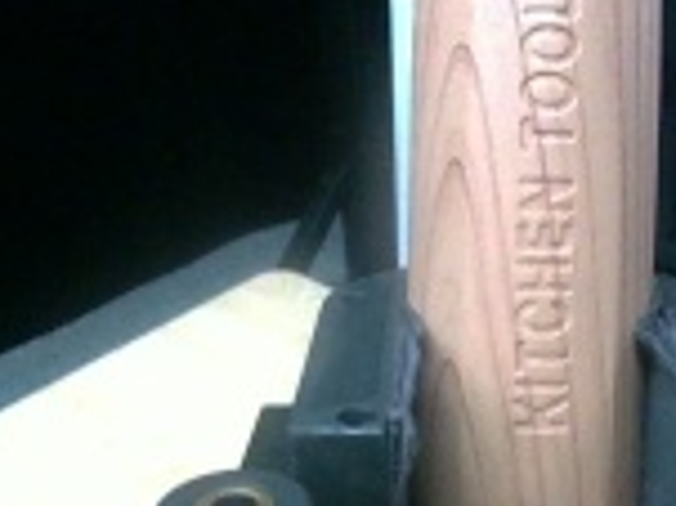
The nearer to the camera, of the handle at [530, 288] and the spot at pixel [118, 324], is the handle at [530, 288].
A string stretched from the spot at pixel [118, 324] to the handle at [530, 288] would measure 1.576 metres.
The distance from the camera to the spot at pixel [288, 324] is 0.688 metres.
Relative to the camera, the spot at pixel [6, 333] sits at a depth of 1.468 metres.
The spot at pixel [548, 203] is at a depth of 0.087 metres.
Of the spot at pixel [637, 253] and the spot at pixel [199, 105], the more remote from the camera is the spot at pixel [199, 105].
